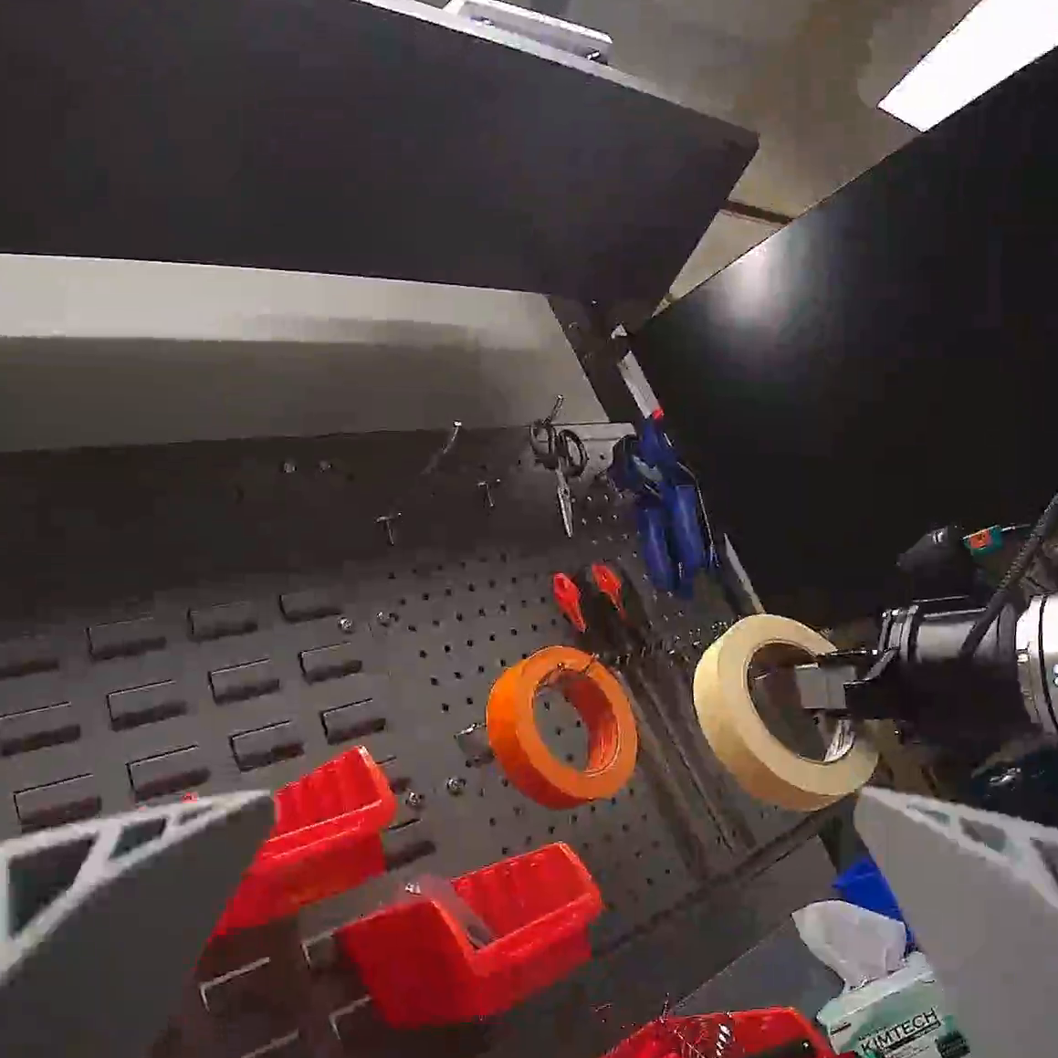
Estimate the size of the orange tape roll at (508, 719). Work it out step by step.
Actual span ≈ 11.8 cm
Opposite edges: (542, 648), (581, 805)
Apparent span = sqrt((581 - 542)^2 + (805 - 648)^2) = 162 px
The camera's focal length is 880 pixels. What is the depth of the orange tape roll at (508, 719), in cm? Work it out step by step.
Depth = focal length * actual span / apparent span = 880 * 11.8 / 162 = 64.1 cm
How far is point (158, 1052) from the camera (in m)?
0.501
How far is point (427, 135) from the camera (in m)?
0.749
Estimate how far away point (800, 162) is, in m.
1.296
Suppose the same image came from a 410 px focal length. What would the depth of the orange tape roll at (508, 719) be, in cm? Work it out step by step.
Depth = focal length * actual span / apparent span = 410 * 11.8 / 162 = 29.9 cm
